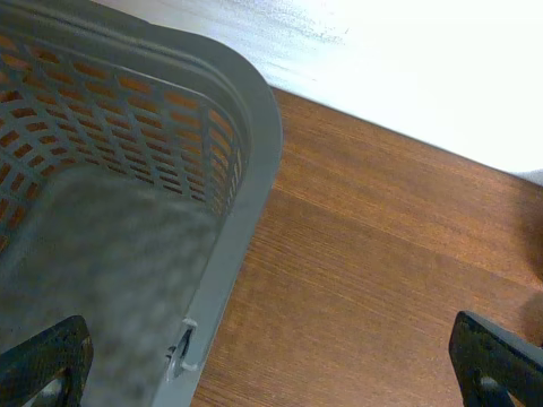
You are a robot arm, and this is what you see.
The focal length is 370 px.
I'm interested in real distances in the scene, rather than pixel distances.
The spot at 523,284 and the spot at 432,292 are 12.5 cm apart.
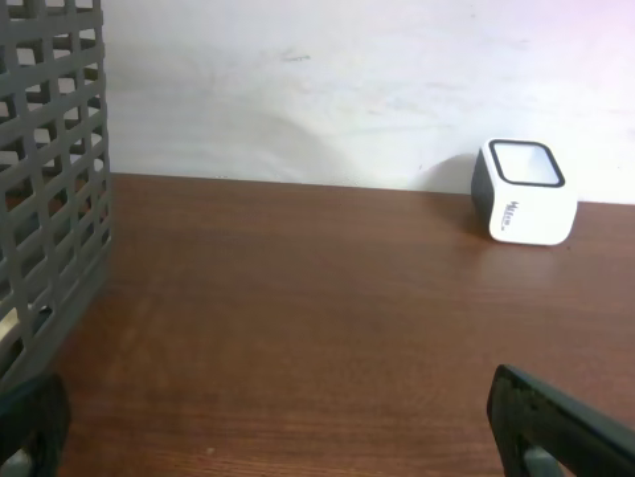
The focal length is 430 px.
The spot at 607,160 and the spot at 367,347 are 48.4 cm apart.
